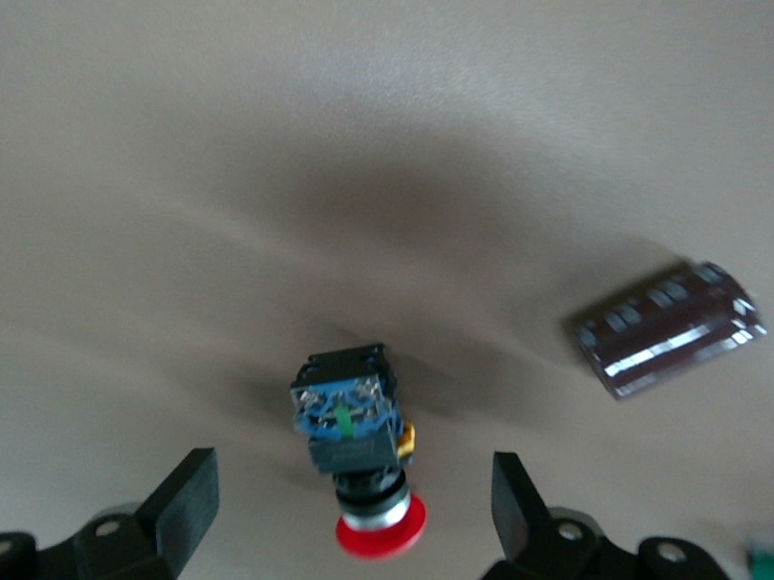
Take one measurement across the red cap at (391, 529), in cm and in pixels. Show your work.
Actual size ≈ 3.6 cm
Endpoints: (341, 546), (426, 518)
Size in the image = √((426 - 341)² + (546 - 518)²) = 89 px
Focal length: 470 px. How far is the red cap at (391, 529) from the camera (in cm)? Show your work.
Depth = focal length · actual size / size in the image = 470 · 3.6 / 89 = 19.0 cm
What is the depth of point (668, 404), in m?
0.191
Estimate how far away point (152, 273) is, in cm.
19.0
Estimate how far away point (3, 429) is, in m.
0.221
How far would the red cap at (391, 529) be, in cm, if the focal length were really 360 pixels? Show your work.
Depth = focal length · actual size / size in the image = 360 · 3.6 / 89 = 14.6 cm
